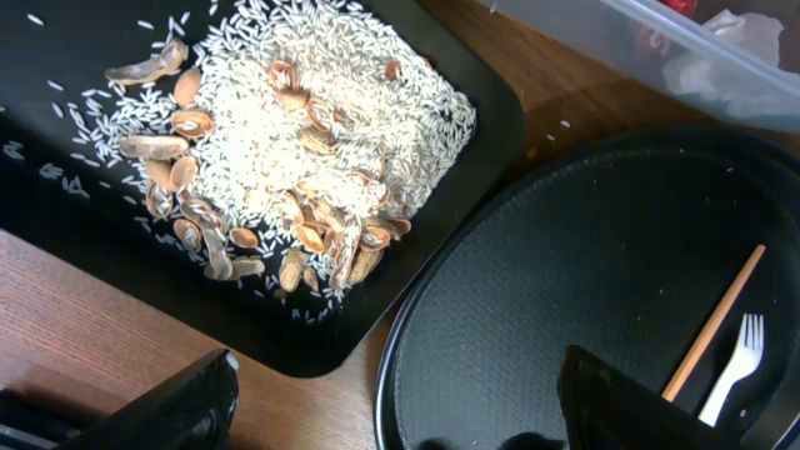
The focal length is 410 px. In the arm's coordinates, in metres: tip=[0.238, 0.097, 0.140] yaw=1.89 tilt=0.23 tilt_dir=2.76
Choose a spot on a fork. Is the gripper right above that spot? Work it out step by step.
Fork: at (743, 364)
Going straight down, the gripper lands at: (361, 219)
Gap right in the picture ≈ 0.308 m
Gap up in the picture ≈ -0.136 m
Picture right, in the arm's axes = (cos(yaw), sin(yaw)) = (cos(1.89), sin(1.89)) = (-0.314, 0.949)
Picture up, in the arm's axes = (-sin(yaw), cos(yaw)) = (-0.949, -0.314)
Move = gap right × picture right + gap up × picture up = 0.308 × (-0.314, 0.949) + (-0.136) × (-0.949, -0.314) = (0.032, 0.335) m
New position = tip + move = (0.238, 0.097) + (0.032, 0.335) = (0.270, 0.432) m
Length of the move = √(0.032² + 0.335²) = 0.337 m
Lined up (within 0.02 m)? 0.337 ≥ 0.02, so no
